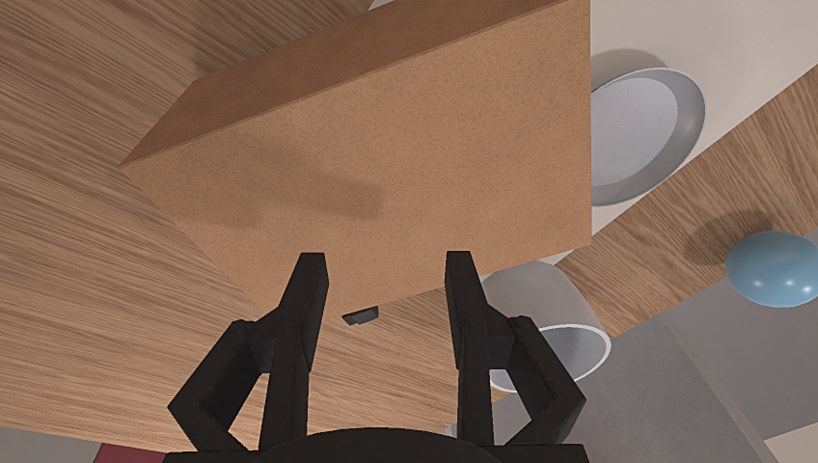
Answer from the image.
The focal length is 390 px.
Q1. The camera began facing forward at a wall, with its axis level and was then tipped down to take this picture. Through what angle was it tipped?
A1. 48°

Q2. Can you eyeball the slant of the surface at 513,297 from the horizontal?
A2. 85°

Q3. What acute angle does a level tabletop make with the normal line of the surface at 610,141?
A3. 90°

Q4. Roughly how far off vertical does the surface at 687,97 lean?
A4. 42°

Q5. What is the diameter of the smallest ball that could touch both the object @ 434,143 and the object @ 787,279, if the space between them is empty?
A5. 22cm

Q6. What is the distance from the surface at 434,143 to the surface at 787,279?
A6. 34cm

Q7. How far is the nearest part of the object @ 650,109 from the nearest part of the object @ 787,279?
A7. 13cm

